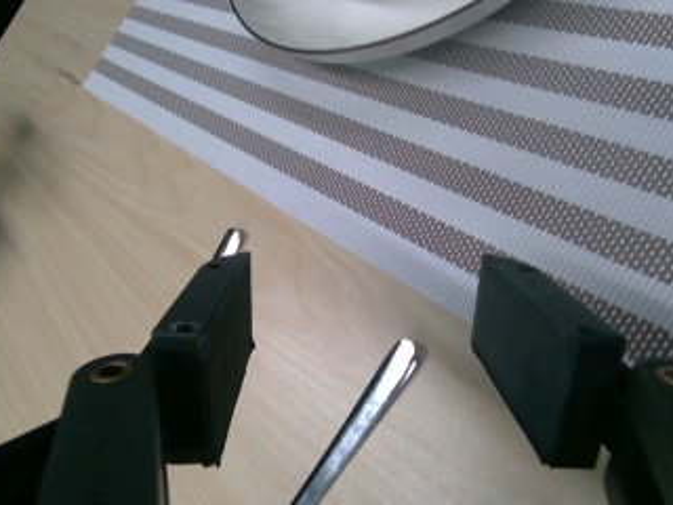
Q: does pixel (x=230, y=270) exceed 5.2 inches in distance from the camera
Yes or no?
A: No.
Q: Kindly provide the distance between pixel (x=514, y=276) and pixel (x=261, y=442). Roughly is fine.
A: 5 inches.
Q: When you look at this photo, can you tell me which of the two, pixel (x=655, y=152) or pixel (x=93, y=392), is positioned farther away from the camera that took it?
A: Pixel (x=655, y=152).
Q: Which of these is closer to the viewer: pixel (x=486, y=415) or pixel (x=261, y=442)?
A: Pixel (x=486, y=415).
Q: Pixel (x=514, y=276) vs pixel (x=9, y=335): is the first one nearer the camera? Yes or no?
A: Yes.
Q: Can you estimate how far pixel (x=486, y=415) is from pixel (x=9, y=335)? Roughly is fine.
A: 11 inches.
